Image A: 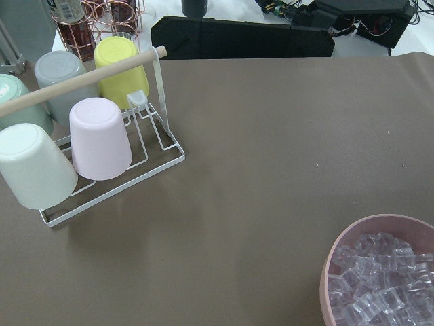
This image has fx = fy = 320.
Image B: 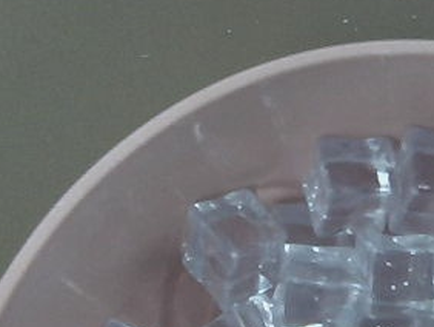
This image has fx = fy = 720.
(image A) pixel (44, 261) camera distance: 43.0 centimetres
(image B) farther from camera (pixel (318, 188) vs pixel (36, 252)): pixel (318, 188)
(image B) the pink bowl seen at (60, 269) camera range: 16.6 centimetres
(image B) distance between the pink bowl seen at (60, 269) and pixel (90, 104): 11.3 centimetres
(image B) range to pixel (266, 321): 19.5 centimetres
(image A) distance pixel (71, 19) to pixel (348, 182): 63.3 centimetres
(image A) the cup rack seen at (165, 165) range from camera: 50.8 centimetres
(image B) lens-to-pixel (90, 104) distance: 26.9 centimetres
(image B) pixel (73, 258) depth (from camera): 16.8 centimetres
